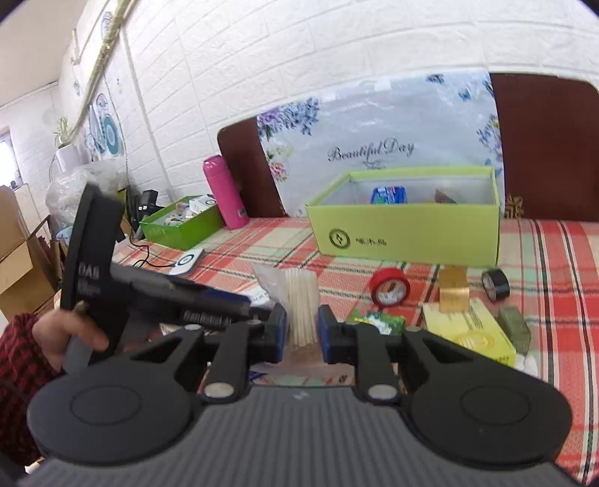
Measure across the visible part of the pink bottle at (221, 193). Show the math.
Physical size: about 6.4 cm
Endpoints: (213, 197), (236, 187)
Size in pixels = sqrt((236 - 213)^2 + (197 - 187)^2) = 25 px
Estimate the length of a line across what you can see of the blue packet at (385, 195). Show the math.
Physical size: about 5.9 cm
Endpoints: (371, 195), (406, 195)
Size in pixels = 406 - 371 = 35 px
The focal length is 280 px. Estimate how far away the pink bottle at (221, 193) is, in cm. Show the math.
Distance from the camera = focal length * physical size / size in pixels = 280 * 6.4 / 25 = 71.7 cm
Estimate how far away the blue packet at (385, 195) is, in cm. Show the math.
Distance from the camera = focal length * physical size / size in pixels = 280 * 5.9 / 35 = 47.2 cm
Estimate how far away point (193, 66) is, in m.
0.620
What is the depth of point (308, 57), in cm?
46.3
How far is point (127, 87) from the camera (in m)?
0.835
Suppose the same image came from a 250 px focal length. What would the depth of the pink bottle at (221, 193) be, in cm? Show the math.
Distance from the camera = focal length * physical size / size in pixels = 250 * 6.4 / 25 = 64.0 cm
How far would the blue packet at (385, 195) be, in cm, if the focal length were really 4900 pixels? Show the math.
Distance from the camera = focal length * physical size / size in pixels = 4900 * 5.9 / 35 = 826.0 cm
